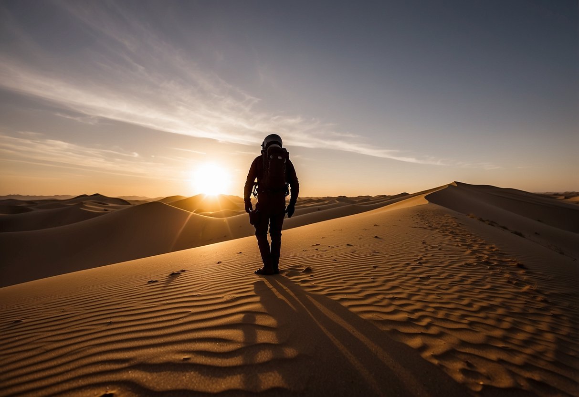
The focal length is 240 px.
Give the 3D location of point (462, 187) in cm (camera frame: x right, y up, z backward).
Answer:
(1956, 122, -2758)

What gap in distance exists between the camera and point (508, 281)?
14.9 ft

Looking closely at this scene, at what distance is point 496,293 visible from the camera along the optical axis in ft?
13.0

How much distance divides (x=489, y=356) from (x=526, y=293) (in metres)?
2.68

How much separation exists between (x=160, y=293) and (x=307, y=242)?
198 inches

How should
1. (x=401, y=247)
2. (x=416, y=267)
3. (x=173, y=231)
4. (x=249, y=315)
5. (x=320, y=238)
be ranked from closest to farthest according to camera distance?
(x=249, y=315) < (x=416, y=267) < (x=401, y=247) < (x=320, y=238) < (x=173, y=231)

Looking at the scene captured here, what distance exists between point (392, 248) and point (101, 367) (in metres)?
6.30

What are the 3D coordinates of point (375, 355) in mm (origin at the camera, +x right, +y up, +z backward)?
(767, -1400, -2176)

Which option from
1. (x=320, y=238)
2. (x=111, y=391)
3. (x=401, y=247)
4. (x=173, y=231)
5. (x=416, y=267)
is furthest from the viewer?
(x=173, y=231)

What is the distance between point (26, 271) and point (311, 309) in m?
16.9

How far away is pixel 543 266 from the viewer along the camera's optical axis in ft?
19.4

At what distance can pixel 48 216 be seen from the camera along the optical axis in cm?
2798

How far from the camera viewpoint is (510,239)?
330 inches

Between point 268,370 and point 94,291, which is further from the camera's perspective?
point 94,291

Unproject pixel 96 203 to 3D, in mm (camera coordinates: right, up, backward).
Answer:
(-38016, -988, -48031)

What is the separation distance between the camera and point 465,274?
479 centimetres

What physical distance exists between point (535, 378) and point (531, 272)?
446cm

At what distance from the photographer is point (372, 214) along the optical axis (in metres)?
14.1

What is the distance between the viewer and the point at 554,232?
14.2 meters

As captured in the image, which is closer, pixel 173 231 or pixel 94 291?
pixel 94 291

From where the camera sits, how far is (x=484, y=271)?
5023 millimetres

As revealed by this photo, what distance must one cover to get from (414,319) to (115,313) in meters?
3.77
